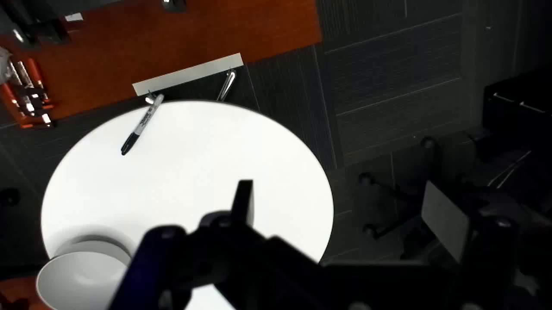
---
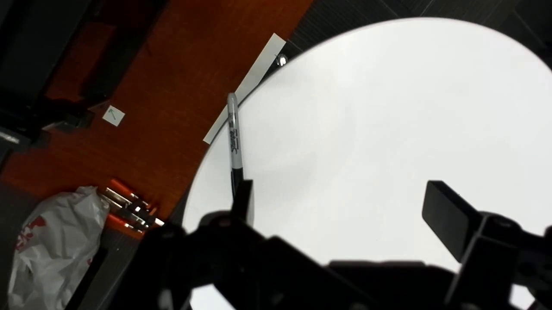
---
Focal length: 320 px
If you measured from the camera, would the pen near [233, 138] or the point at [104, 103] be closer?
The pen near [233, 138].
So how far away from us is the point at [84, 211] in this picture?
1.01 m.
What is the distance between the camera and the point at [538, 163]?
0.46 m.
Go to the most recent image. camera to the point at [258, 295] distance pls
0.10 m.
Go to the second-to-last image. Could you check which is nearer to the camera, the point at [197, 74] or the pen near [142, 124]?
The pen near [142, 124].
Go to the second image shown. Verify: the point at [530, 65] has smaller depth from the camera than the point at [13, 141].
No.
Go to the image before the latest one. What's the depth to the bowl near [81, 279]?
0.66 m.
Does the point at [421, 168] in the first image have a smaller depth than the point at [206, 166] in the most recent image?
No.
